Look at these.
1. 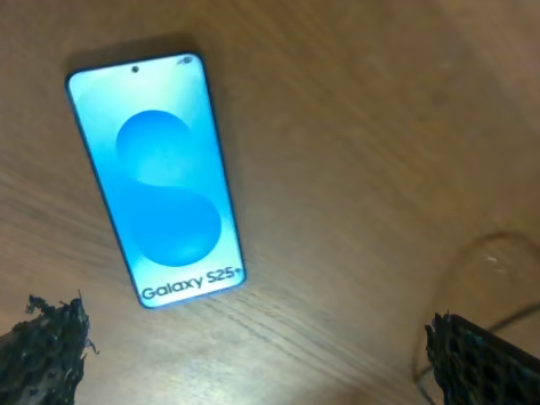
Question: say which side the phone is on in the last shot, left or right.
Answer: left

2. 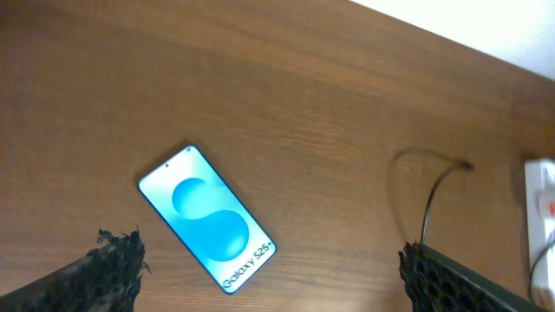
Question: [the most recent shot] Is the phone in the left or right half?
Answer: left

